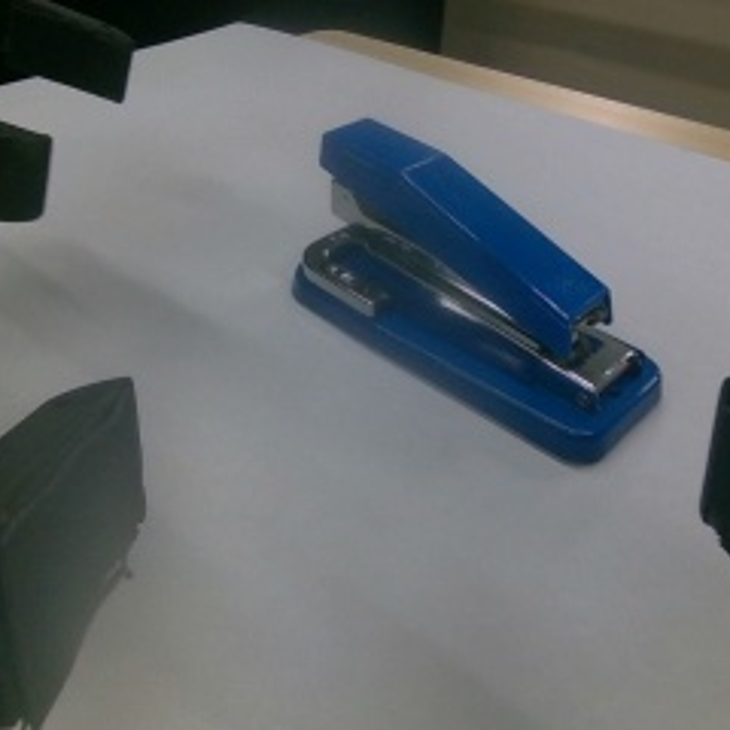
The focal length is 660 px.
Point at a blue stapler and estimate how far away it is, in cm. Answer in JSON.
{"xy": [439, 278], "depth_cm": 21.9}
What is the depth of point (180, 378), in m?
0.223
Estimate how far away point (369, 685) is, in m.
0.144
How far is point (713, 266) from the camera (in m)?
0.267
